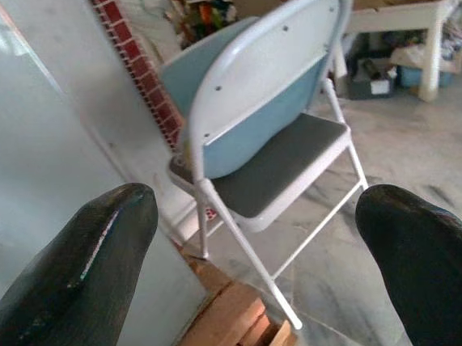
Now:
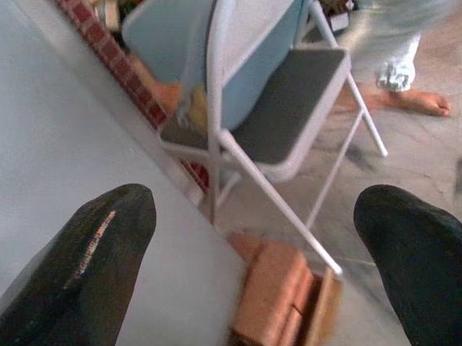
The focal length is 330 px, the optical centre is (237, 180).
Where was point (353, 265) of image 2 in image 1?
[314, 325]
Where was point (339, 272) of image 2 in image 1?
[299, 327]
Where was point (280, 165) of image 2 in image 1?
[252, 219]
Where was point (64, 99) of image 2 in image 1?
[66, 139]
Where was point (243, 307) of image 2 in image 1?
[194, 334]
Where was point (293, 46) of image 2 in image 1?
[306, 110]
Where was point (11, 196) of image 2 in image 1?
[5, 205]
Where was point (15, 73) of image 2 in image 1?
[32, 119]
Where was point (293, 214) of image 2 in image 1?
[259, 263]
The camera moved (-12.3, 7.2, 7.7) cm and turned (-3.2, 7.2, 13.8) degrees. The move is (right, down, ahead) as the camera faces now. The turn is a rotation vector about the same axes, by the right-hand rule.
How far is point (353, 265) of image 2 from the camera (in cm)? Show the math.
Same point in image 1: (314, 325)
Lens distortion: small
With the camera's turn undone = (314, 325) rotated by (3.2, -7.2, -13.8) degrees = (299, 284)
Parallax in x = 299 - 353 = -54 px
Pixels from centre = 299 - 237 = 62 px
Depth = (focal length * move right - pixels from centre * move ahead) / parallax = (330 * (-12.3) - 62 * 7.7) / (-54) = (-4059 - 477.4) / (-54) = -4536.4 / (-54) = 84.0 cm
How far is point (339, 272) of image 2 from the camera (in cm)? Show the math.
Same point in image 1: (299, 327)
Lens distortion: small
With the camera's turn undone = (299, 327) rotated by (3.2, -7.2, -13.8) degrees = (286, 290)
Parallax in x = 286 - 339 = -53 px
Pixels from centre = 286 - 237 = 49 px
Depth = (focal length * move right - pixels from centre * move ahead) / parallax = (330 * (-12.3) - 49 * 7.7) / (-53) = (-4059 - 377.3) / (-53) = -4436.3 / (-53) = 83.7 cm
